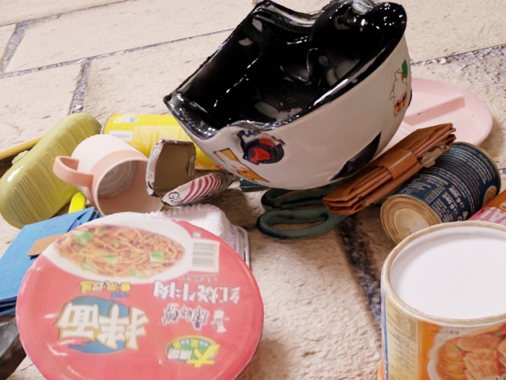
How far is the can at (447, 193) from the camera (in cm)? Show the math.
Opposite edges: (390, 238), (490, 157)
Real size ≈ 12.7 cm
Size in pixels = √((490 - 390)² + (238 - 157)²) = 129 px
Focal length ≈ 750 px
Distance = focal length · real size / size in pixels = 750 · 12.7 / 129 = 73.8 cm
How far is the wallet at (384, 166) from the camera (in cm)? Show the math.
Opposite edges: (331, 212), (453, 126)
Real size ≈ 14.9 cm
Size in pixels = √((453 - 331)² + (212 - 126)²) = 149 px
Distance = focal length · real size / size in pixels = 750 · 14.9 / 149 = 75.0 cm
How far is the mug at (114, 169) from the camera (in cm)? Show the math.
Opposite edges: (81, 142), (159, 210)
Real size ≈ 11.9 cm
Size in pixels = √((159 - 81)² + (210 - 142)²) = 103 px
Distance = focal length · real size / size in pixels = 750 · 11.9 / 103 = 86.7 cm
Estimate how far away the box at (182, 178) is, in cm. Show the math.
Opposite edges: (145, 179), (234, 179)
Real size ≈ 9.7 cm
Size in pixels = 234 - 145 = 89 px
Distance = focal length · real size / size in pixels = 750 · 9.7 / 89 = 81.7 cm
